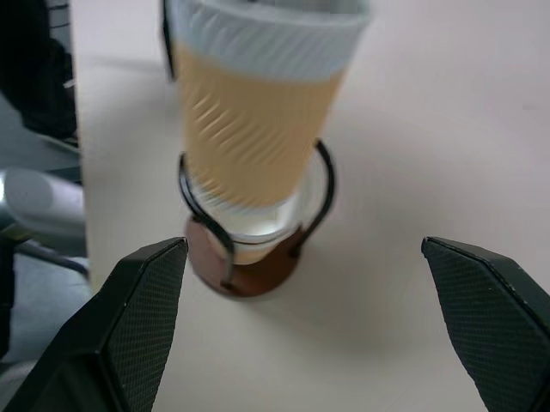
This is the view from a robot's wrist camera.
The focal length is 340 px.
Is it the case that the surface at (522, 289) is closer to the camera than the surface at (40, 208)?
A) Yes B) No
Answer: A
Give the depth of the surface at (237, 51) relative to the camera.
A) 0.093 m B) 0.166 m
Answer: A
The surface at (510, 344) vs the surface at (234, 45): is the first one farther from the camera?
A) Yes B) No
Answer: B
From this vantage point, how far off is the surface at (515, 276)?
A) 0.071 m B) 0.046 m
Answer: A
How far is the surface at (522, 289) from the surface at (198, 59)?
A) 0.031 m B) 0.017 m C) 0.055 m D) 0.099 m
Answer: D
